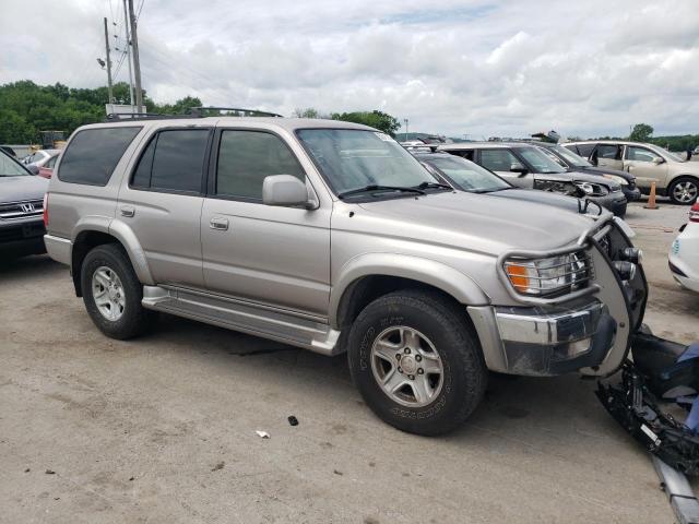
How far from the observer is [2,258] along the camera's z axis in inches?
297

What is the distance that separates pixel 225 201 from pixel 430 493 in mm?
2432

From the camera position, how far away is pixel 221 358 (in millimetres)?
4855

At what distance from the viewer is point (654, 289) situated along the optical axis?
689 cm

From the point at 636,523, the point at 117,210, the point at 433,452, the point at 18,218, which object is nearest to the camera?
the point at 636,523

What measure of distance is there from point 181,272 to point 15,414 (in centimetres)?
145

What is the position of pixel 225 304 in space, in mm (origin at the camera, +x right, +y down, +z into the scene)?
(-918, 311, 4438)

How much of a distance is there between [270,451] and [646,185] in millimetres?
15494

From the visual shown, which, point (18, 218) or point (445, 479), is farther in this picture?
point (18, 218)

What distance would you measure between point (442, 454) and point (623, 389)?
1.25m

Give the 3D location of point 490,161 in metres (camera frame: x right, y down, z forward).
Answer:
(2.54, -1.82, 10.77)

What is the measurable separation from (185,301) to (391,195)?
1.87 meters

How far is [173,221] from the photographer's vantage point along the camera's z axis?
4551mm

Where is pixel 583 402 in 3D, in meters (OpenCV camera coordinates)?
(1.58, 0.95, 4.04)

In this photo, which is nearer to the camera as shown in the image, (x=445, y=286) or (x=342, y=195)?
(x=445, y=286)

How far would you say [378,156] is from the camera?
4.54 m

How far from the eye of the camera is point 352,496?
9.79ft

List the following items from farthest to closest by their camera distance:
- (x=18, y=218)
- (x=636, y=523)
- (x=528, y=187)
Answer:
(x=528, y=187)
(x=18, y=218)
(x=636, y=523)

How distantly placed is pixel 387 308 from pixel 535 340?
854mm

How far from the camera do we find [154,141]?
491 cm

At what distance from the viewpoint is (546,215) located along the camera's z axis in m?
3.91

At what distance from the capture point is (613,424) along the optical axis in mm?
3736

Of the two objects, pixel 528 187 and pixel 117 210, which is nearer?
pixel 117 210
